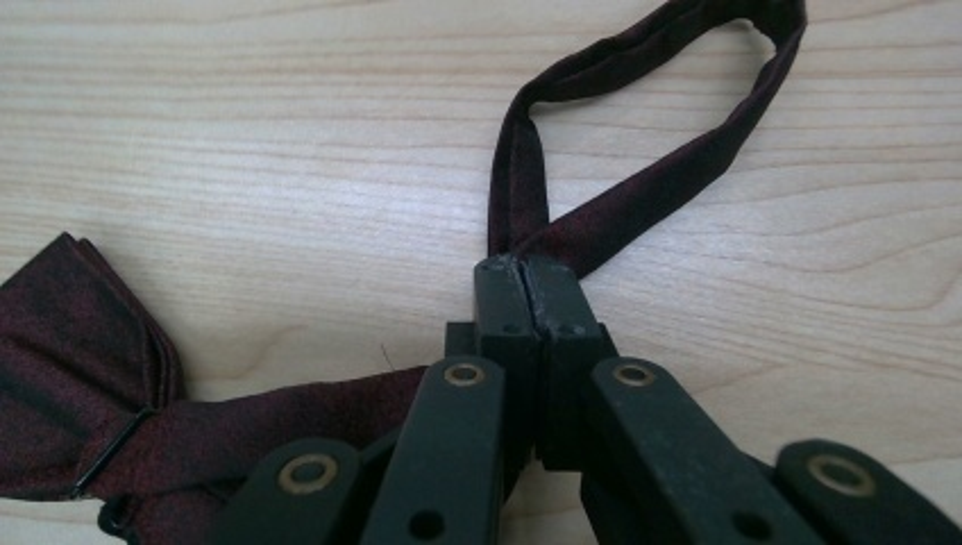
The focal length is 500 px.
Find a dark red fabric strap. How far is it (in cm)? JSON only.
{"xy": [595, 230], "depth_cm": 9.4}
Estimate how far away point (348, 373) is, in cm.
11.4
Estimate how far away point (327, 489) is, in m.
0.05
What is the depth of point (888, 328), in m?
0.11
